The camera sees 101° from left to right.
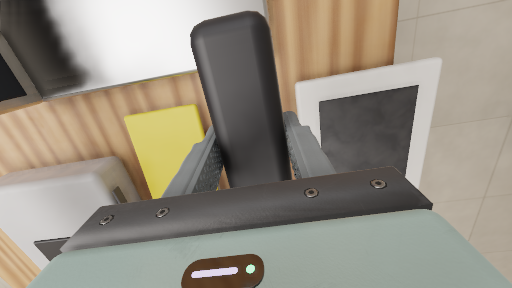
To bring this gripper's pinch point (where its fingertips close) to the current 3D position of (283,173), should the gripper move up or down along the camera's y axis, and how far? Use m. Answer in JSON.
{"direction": "down", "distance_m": 0.033}

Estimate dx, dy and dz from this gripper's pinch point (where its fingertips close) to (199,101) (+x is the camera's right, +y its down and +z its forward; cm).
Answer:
(-11.4, -7.5, 24.8)

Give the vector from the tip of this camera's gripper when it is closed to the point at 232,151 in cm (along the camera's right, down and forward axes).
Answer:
(-1.4, 1.7, -4.1)

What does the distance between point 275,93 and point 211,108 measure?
0.138 feet

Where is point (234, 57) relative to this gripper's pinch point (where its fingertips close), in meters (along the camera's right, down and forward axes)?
(-0.011, -0.038, -0.063)

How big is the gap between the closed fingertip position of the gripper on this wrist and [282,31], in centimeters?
27.0

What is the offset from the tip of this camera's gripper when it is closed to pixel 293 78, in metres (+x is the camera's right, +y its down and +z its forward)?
(0.074, -0.114, 0.223)

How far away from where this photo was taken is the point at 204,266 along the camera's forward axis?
50 mm

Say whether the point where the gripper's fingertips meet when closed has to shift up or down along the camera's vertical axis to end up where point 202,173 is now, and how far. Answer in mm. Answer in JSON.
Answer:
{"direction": "down", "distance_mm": 28}

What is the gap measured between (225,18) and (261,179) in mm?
104

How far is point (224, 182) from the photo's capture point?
52.0cm

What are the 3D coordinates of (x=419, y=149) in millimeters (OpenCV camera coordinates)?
(343, 12, 444)

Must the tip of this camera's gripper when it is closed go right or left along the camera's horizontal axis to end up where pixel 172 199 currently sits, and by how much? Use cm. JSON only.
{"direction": "left", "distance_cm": 2.9}

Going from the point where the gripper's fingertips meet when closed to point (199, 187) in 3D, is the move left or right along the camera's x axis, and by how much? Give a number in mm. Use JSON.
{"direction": "left", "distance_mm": 27}

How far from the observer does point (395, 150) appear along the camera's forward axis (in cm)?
44.2

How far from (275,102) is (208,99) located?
1.68 inches

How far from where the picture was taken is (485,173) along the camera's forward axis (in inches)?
54.32

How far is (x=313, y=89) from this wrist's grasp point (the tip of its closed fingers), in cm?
25.3

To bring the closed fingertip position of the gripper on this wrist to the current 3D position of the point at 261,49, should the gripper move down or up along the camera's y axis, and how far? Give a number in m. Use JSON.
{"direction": "up", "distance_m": 0.042}

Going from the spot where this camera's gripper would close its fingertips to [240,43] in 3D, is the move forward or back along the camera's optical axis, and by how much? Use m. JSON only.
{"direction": "back", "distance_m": 0.066}
